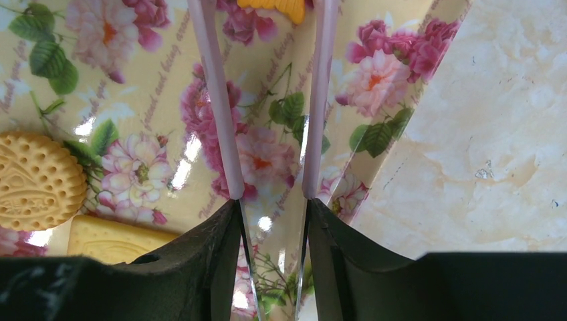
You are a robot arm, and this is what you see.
Please provide the x, y, z coordinates, in mm, of the brown snack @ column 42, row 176 in a frame centered at the closed fingertips of the gripper and aligned with the camera (x right, y down, z forward). Answer: -104, -14, -21
